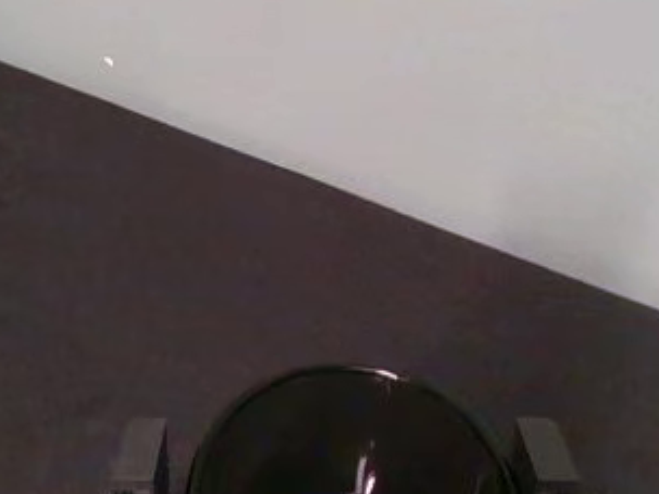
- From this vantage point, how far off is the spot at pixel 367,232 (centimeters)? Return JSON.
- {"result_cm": 33.0}
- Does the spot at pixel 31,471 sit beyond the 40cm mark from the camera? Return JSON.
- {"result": false}
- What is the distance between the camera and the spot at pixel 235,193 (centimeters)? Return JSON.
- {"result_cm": 34.0}
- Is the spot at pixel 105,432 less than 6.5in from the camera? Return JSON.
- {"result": false}
